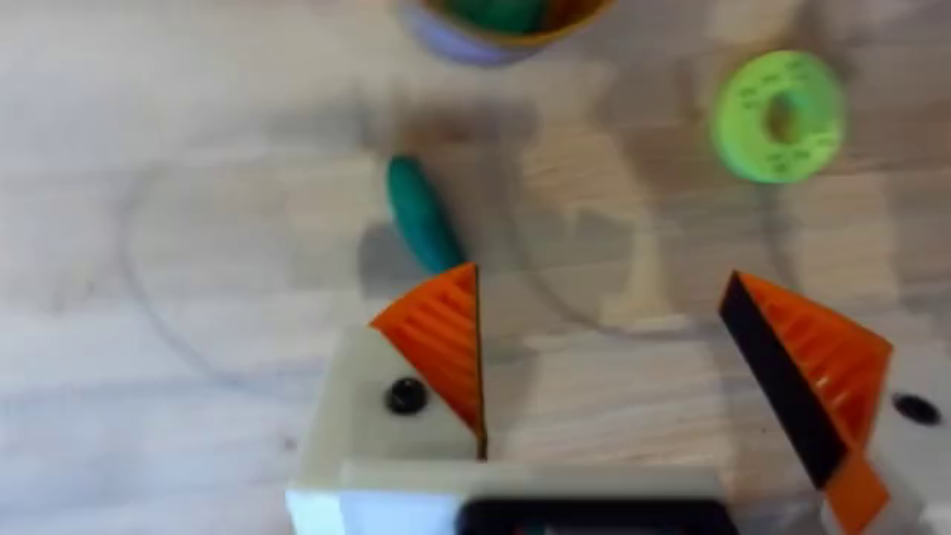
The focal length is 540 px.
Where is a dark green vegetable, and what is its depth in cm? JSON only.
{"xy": [424, 216], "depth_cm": 33.2}
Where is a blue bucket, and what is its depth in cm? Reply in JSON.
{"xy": [501, 40], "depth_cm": 26.0}
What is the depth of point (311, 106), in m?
0.34
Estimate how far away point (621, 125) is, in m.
0.37
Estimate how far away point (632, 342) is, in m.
0.40
